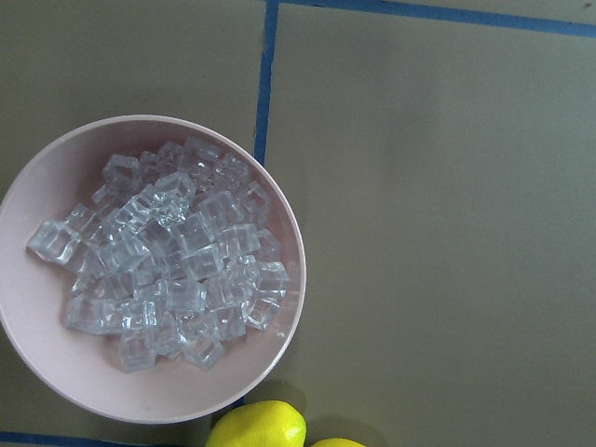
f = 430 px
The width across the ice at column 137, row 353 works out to 27mm.
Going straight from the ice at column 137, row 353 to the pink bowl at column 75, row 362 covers 42mm.
